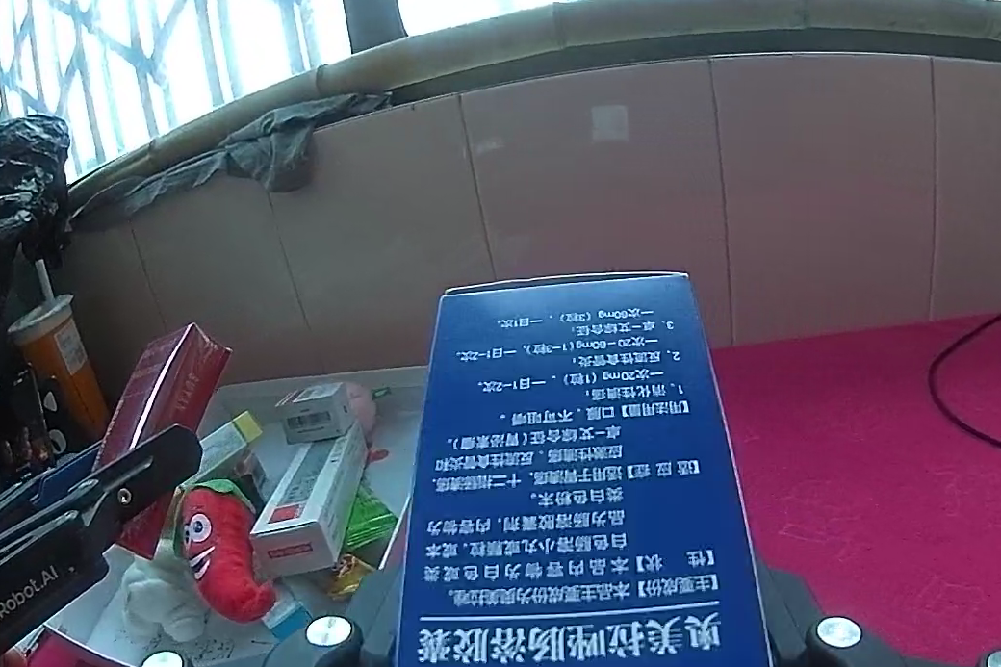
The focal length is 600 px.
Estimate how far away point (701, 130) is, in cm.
43.9
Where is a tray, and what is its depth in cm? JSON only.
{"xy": [110, 636], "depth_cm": 28.3}
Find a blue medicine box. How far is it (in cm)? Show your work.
Pixel: (581, 501)
Edge pixels: (411, 502), (739, 487)
Apparent size = √((739 - 411)² + (502 - 487)²) = 328 px
Actual size ≈ 4.9 cm
Depth = focal length · actual size / apparent size = 600 · 4.9 / 328 = 9.0 cm
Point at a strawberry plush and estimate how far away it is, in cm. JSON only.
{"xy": [220, 550], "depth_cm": 25.8}
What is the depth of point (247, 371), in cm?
56.6
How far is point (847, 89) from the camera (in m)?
0.412
